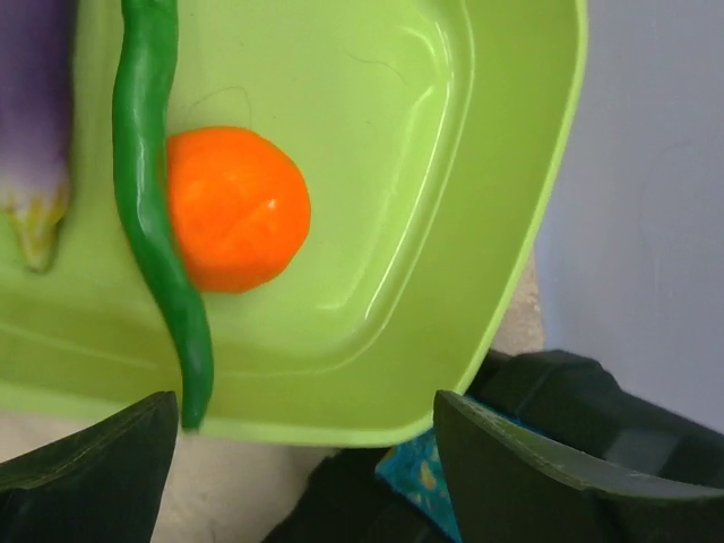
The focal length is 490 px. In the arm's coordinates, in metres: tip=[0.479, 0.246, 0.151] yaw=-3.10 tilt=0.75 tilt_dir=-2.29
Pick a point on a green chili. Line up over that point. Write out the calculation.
Green chili: at (148, 55)
Where the gripper would land: (218, 339)
Gap right in the picture ≈ -0.013 m
Gap up in the picture ≈ 0.110 m
Picture right, in the arm's axes = (cos(yaw), sin(yaw)) = (cos(-3.10), sin(-3.10)) = (-0.999, -0.042)
Picture up, in the arm's axes = (-sin(yaw), cos(yaw)) = (0.042, -0.999)
Move = gap right × picture right + gap up × picture up = -0.013 × (-0.999, -0.042) + 0.110 × (0.042, -0.999) = (0.018, -0.109) m
Target = tip + move = (0.479, 0.246) + (0.018, -0.109) = (0.497, 0.137) m
Distance to move = √(0.018² + (-0.109)²) = 0.110 m
Already lined up (within 0.02 m)? 0.110 ≥ 0.02, so no
